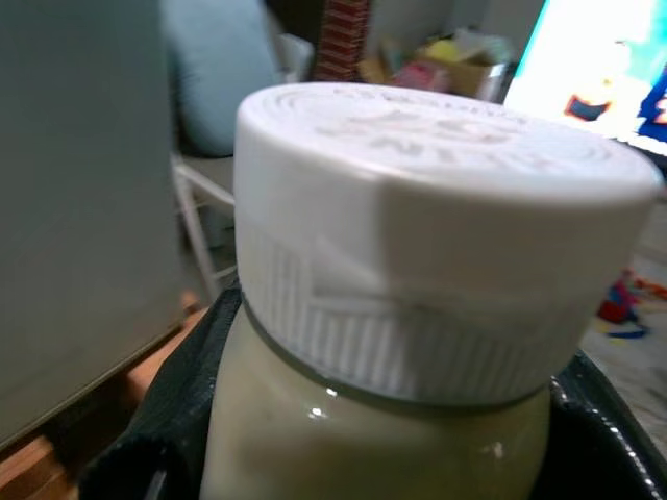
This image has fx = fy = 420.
How long would a straight line from the spot at column 329, row 239 to the spot at column 589, row 193 be? I need it in m. Just the number.
Answer: 0.035
How long would a straight line from the spot at column 416, row 210 to the spot at column 201, row 90 be? I need it in m. Just the number.
Answer: 0.962
How long would a straight line from the spot at column 595, row 197 to the spot at column 210, row 47 be? I need it in m. Just the number.
Answer: 0.991
From this vantage point, how far off is the spot at column 201, row 90? I need it in m. Just the number.
Answer: 0.902
